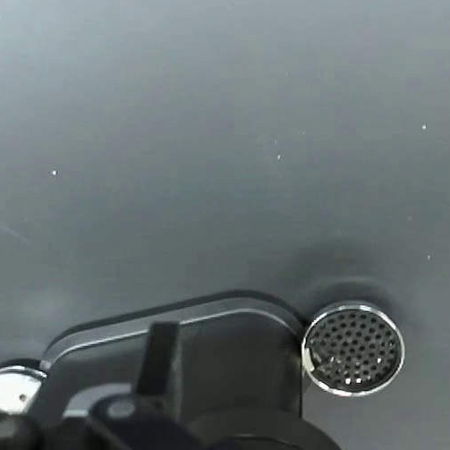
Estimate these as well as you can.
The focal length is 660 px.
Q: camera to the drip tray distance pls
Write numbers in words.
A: Fifty-eight centimetres
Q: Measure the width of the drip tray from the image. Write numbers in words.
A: Nine centimetres
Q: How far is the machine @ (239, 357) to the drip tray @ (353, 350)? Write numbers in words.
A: Eleven centimetres
